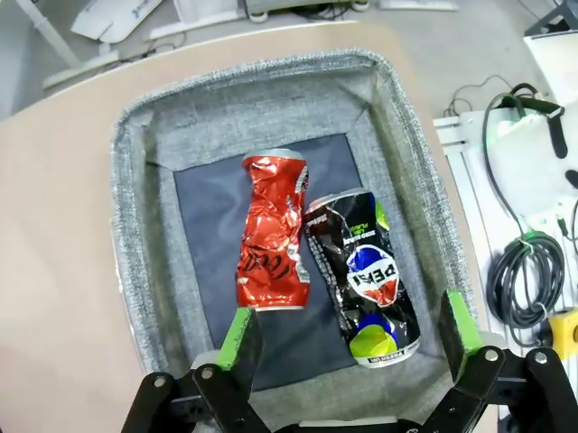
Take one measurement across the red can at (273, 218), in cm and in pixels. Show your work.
Physical size ≈ 11.6 cm
Endpoints: (273, 149), (273, 309)
Apparent size = 309 − 149 = 160 px
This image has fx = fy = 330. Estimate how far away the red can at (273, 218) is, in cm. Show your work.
Depth = focal length × physical size ÷ apparent size = 330 × 11.6 ÷ 160 = 23.9 cm
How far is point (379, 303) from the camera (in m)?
0.22
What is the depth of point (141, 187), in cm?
23.2
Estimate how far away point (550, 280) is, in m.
0.40
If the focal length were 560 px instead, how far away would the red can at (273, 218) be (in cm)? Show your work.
Depth = focal length × physical size ÷ apparent size = 560 × 11.6 ÷ 160 = 40.6 cm
